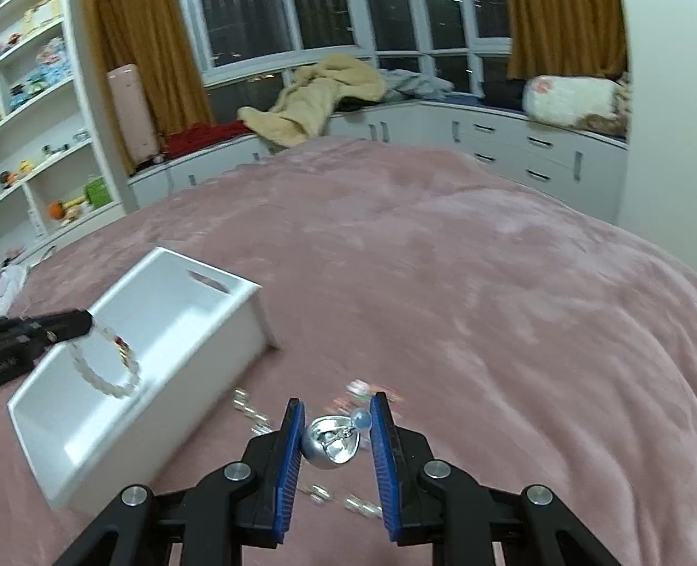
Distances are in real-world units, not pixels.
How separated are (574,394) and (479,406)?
0.096 meters

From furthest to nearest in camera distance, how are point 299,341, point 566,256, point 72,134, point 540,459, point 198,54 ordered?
point 198,54
point 72,134
point 566,256
point 299,341
point 540,459

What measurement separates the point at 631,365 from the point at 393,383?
0.259 metres

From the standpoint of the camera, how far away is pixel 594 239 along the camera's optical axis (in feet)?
1.496

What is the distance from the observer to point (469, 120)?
1.669 metres

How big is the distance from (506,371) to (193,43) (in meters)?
2.403

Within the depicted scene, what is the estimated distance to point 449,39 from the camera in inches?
82.86

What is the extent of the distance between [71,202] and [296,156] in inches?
39.56

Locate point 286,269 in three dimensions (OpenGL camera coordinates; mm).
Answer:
(-89, 20, -486)

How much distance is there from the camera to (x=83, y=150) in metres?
0.993

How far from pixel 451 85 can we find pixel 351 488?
2.360 m

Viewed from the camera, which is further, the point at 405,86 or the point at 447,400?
the point at 405,86

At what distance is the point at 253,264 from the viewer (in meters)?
0.509

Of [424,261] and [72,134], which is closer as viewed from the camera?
[424,261]

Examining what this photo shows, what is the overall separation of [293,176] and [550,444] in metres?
0.866

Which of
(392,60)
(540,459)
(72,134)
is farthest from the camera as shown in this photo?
(392,60)

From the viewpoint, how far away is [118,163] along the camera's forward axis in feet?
4.227

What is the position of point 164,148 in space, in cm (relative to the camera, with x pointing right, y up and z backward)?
(-101.0, 77.7, -160.2)

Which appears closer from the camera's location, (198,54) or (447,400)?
(447,400)

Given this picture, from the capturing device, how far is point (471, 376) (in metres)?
0.308

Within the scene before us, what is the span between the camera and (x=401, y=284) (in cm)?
43.4

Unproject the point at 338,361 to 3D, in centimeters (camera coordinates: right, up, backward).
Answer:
(-1.0, -8.2, -35.1)

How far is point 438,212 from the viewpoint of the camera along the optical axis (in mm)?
566
